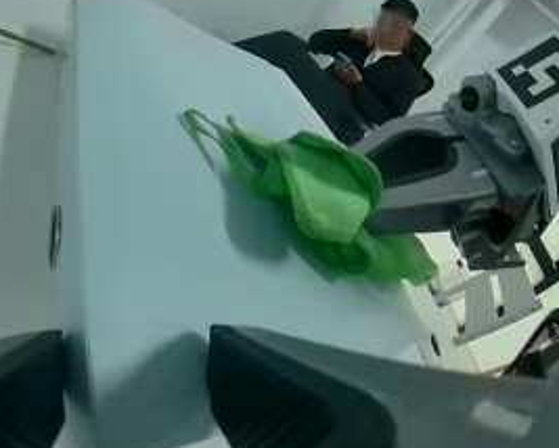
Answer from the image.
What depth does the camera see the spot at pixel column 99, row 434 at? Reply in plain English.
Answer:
Along the camera's viewing axis, the spot at pixel column 99, row 434 is 8.5 cm out.
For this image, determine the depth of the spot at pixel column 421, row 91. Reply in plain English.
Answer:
The scene depth at the spot at pixel column 421, row 91 is 151.5 cm.
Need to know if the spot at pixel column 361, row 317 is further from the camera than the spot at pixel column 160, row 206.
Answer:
yep
